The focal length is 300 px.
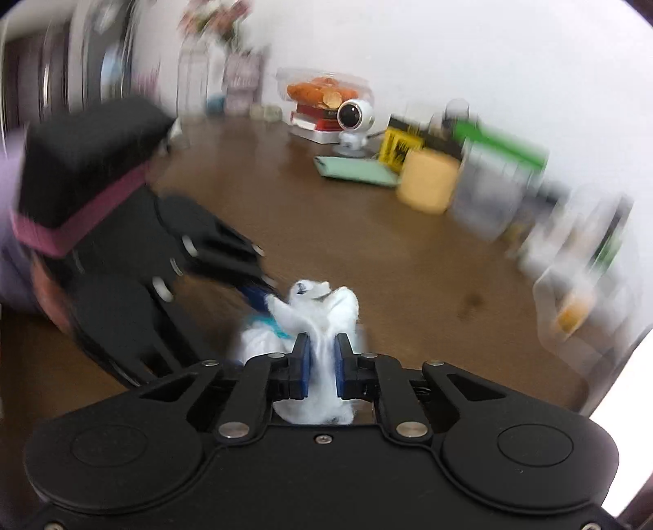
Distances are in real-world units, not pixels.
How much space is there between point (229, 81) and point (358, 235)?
0.853 meters

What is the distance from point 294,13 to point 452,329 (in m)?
0.974

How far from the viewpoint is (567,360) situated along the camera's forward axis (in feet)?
0.768

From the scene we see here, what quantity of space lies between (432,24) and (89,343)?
760mm

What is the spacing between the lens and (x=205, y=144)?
572 millimetres

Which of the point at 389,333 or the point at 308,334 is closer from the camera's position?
the point at 308,334

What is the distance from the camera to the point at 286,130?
0.764 meters

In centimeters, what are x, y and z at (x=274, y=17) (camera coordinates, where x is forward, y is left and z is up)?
(74.7, 16.2, 83.1)

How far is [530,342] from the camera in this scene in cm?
25.1

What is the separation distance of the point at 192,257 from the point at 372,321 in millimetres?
154

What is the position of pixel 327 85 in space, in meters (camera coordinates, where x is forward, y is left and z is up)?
(0.634, -0.010, 0.436)

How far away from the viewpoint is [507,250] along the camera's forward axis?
397mm

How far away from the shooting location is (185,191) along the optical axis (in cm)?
38.8

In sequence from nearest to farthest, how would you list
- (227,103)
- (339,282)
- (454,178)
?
1. (339,282)
2. (454,178)
3. (227,103)

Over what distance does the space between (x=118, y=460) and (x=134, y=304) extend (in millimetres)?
95

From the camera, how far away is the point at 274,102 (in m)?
0.906

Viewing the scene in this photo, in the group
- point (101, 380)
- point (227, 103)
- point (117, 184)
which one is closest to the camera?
point (117, 184)

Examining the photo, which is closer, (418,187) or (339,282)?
(339,282)

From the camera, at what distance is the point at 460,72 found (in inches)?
19.29

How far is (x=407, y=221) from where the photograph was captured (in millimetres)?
416

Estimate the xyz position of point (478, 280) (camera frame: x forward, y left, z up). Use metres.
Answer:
(0.325, -0.184, -0.017)

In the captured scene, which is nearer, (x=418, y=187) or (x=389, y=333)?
(x=389, y=333)

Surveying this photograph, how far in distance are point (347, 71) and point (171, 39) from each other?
1.512 m
